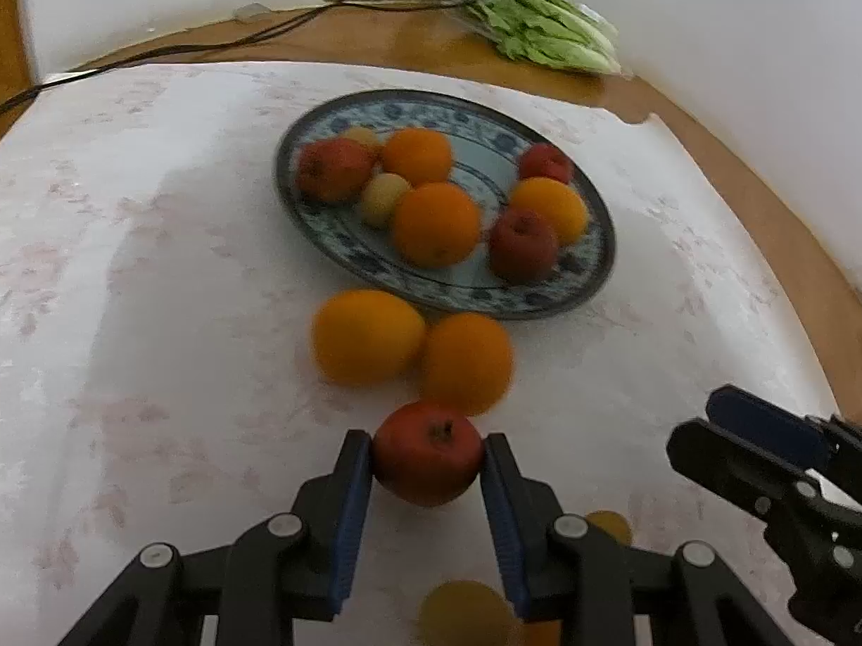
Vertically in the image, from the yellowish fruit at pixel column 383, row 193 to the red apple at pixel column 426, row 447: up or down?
Down.

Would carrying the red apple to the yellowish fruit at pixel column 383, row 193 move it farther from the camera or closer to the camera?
Farther.

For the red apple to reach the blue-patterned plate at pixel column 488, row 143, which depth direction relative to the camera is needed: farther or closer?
Farther.

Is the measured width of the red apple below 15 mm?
No.

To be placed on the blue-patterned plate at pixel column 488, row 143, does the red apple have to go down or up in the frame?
Up.

